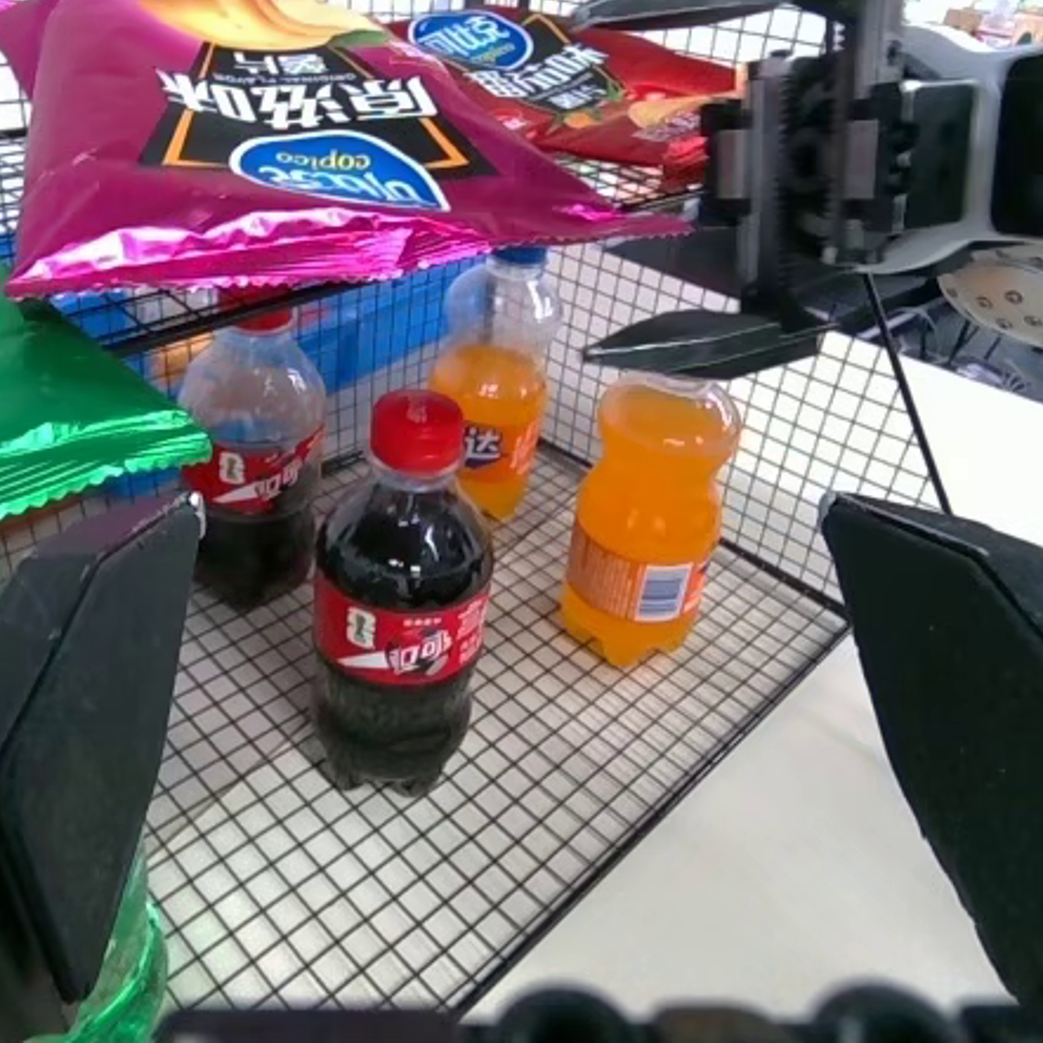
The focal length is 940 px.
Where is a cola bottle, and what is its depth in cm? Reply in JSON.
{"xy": [404, 546], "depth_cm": 29.3}
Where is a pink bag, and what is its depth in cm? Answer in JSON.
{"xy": [232, 135], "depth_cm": 21.0}
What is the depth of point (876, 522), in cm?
9.3
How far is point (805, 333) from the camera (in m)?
0.251
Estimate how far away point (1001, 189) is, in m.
0.212
